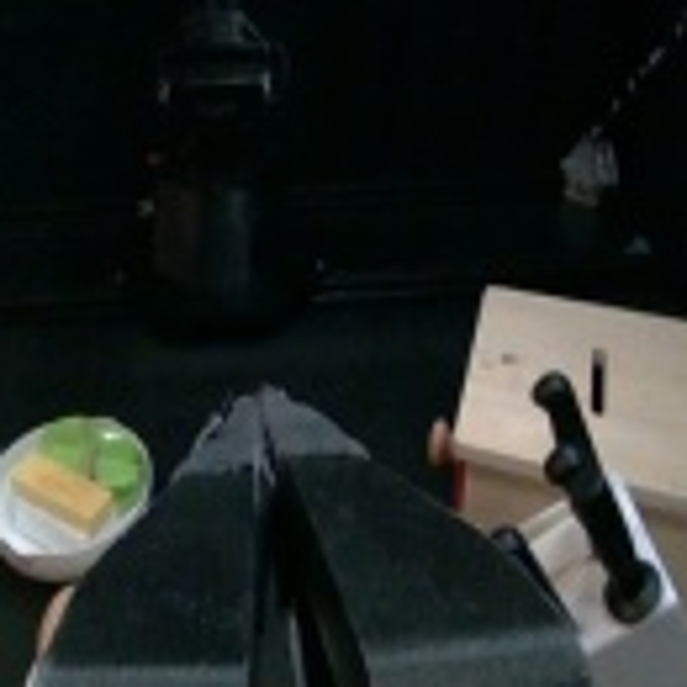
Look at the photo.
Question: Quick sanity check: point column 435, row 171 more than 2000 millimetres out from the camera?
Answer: nope

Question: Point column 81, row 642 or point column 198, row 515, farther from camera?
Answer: point column 198, row 515

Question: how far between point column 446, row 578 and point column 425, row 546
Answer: 6 millimetres

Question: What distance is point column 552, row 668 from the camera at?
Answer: 76 millimetres

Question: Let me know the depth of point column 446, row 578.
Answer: 87 millimetres

